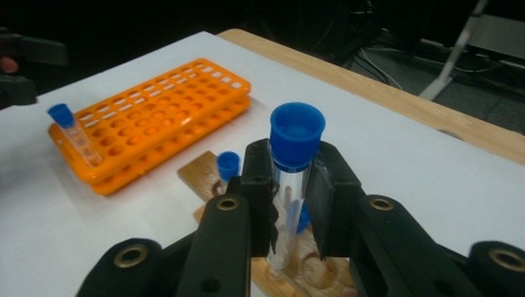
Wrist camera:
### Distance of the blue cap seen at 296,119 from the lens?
Roughly 2.8 inches from the viewpoint.

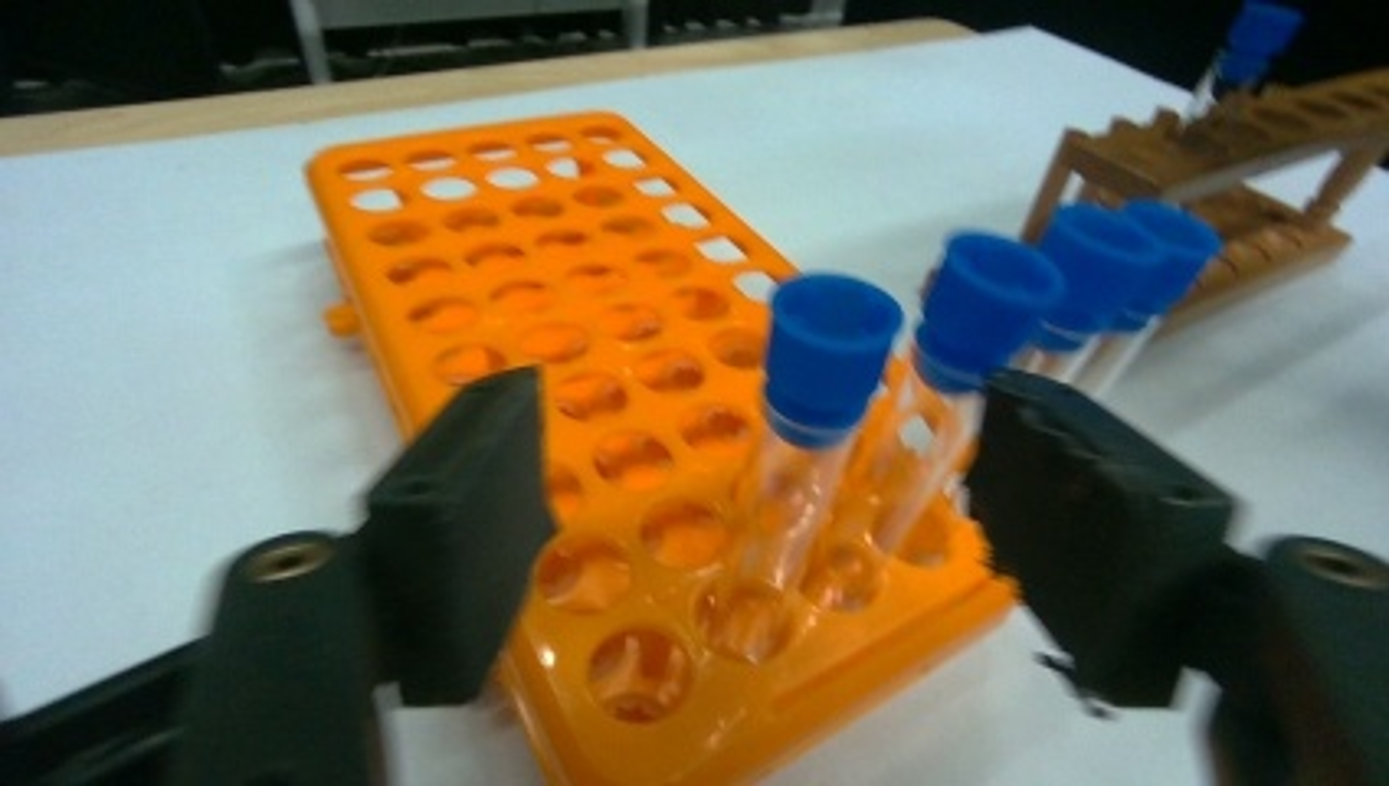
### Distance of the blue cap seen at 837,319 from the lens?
Roughly 3.6 inches from the viewpoint.

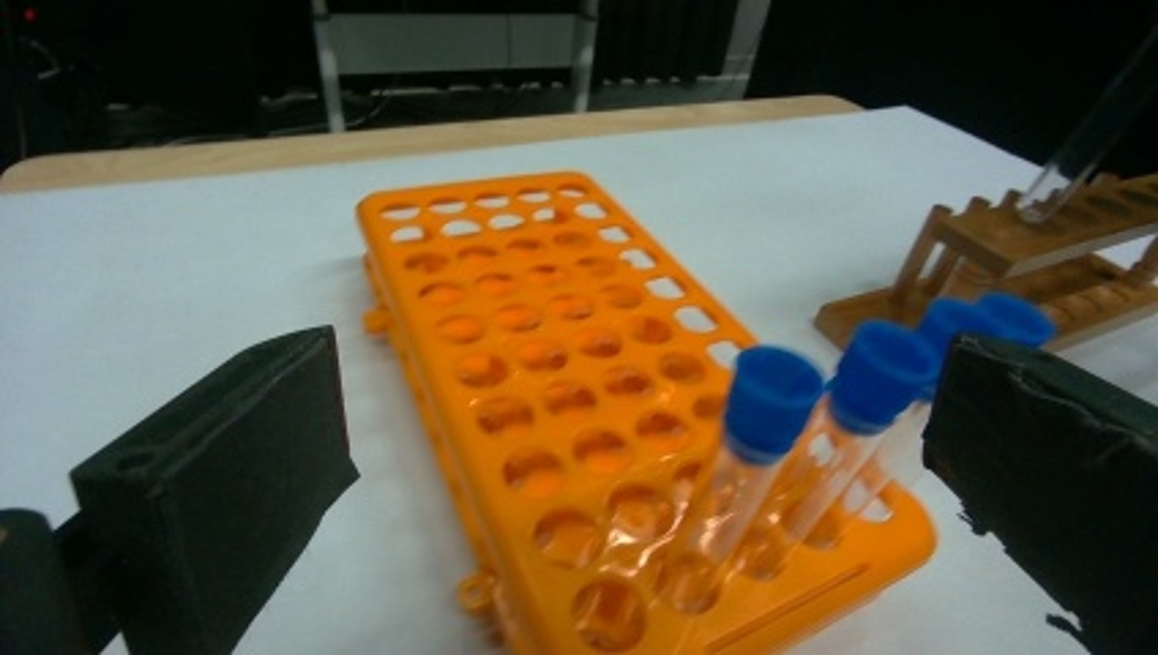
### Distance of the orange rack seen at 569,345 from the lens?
Roughly 8.5 inches from the viewpoint.

